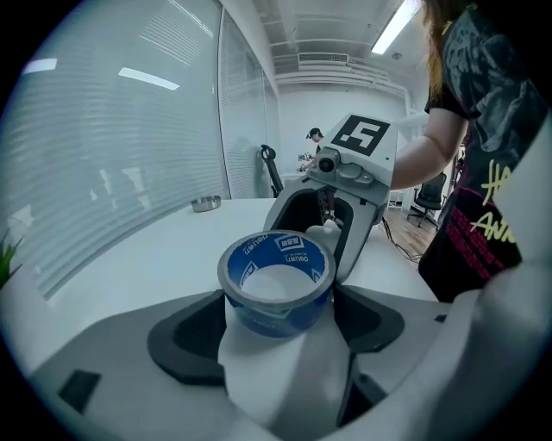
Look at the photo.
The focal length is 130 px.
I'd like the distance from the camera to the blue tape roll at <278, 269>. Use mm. ~145 mm
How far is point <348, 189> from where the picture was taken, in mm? ~134 mm
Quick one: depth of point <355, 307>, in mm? ~61 mm
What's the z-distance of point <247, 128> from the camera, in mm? ~1029 mm
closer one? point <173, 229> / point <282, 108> point <173, 229>
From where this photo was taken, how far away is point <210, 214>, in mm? ~370 mm
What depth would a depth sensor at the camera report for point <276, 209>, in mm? ~164 mm
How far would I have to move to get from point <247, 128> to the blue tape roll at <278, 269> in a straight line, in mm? ~1297 mm
